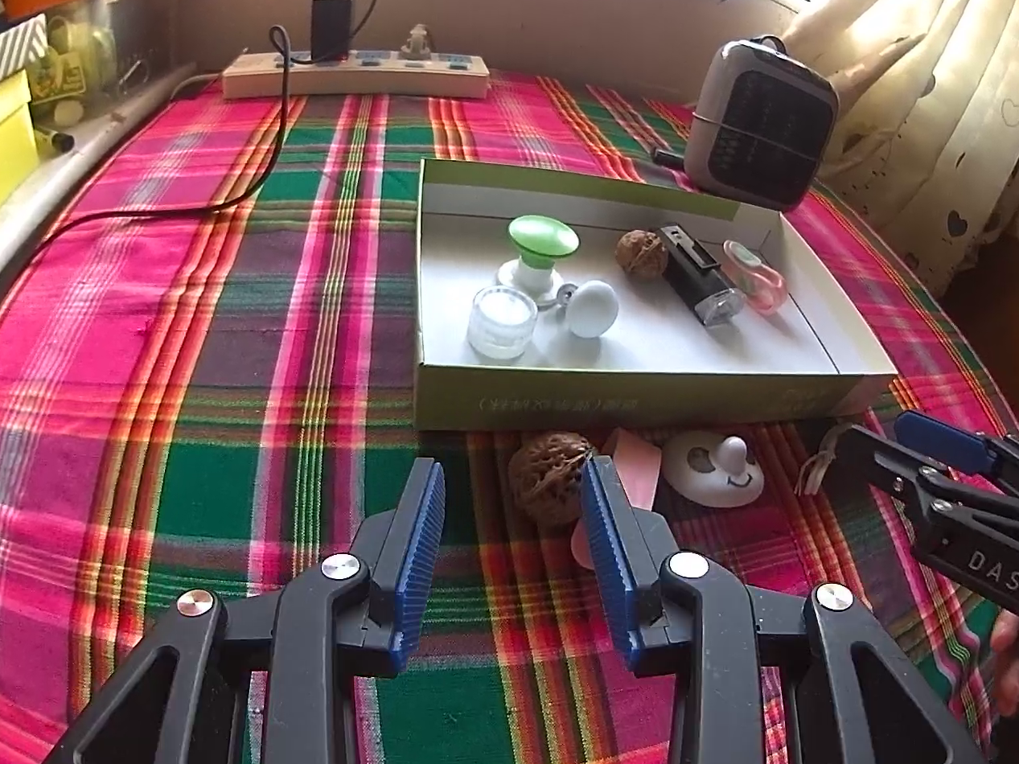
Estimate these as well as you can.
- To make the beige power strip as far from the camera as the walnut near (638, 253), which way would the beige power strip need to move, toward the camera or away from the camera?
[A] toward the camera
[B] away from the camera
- [A]
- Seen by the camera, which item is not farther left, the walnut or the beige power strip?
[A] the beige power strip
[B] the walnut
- [B]
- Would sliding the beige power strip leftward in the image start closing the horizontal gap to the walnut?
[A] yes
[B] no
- [B]
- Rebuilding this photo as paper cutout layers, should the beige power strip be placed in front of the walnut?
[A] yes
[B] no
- [B]
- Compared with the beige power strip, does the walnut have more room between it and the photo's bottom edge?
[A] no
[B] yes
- [A]
